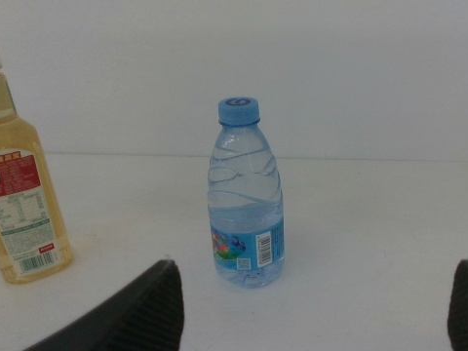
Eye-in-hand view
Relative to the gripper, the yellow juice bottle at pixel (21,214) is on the left.
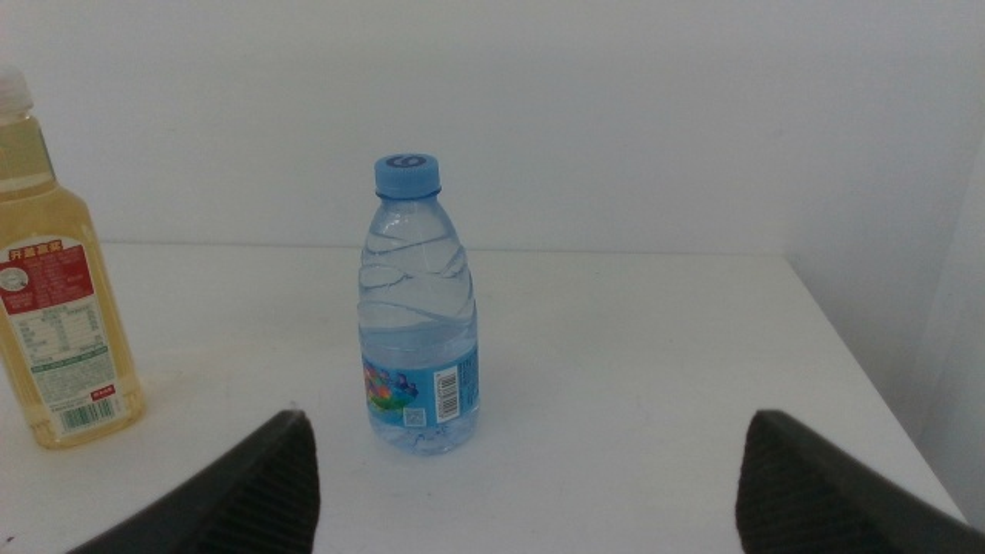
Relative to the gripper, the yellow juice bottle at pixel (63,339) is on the left.
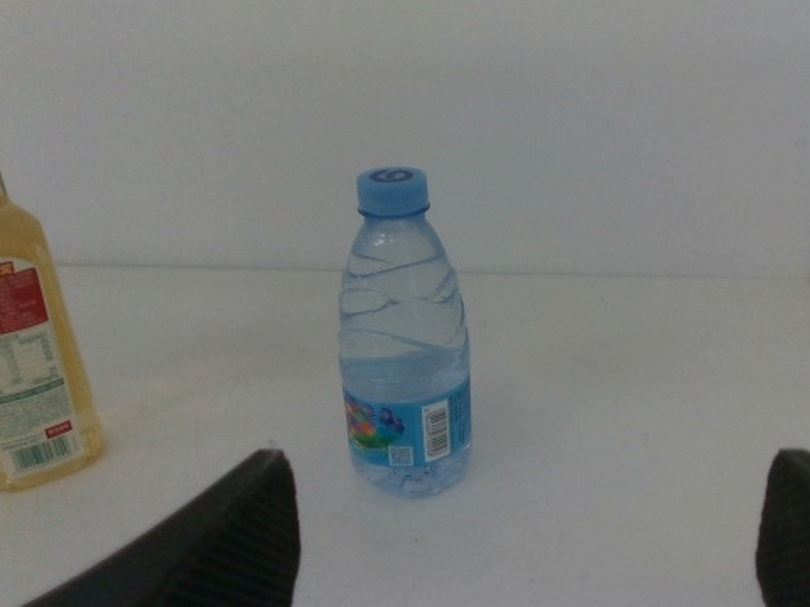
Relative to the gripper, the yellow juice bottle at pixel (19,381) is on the left.
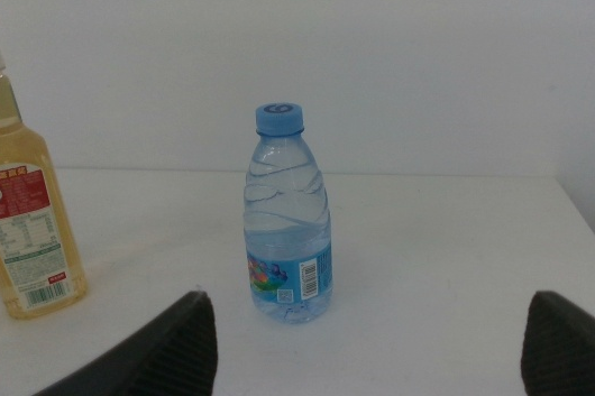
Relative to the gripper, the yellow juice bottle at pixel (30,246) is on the left.
